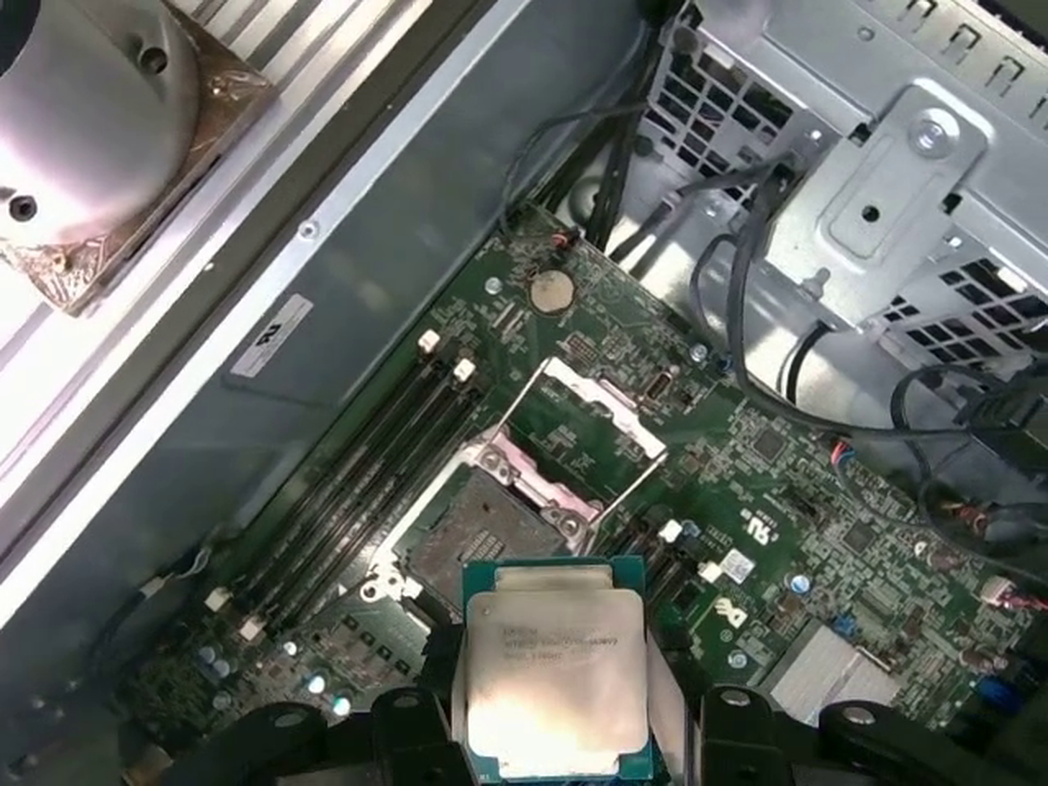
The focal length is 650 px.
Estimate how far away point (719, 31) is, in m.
0.231
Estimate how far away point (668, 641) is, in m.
0.140
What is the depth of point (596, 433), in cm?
30.1
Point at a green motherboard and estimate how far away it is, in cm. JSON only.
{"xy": [786, 493], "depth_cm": 29.8}
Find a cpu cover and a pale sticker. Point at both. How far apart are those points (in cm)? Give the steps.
Cpu cover: at (598, 429), depth ≈ 30.2 cm
Pale sticker: at (271, 336), depth ≈ 19.5 cm
Difference in the image plane ≈ 11.6 cm
Depth difference = 30.2 - 19.5 = 10.7 cm
Straight-line distance = √(difference in the image plane² + depth difference²) = √(11.6² + 10.7²) = 15.8 cm
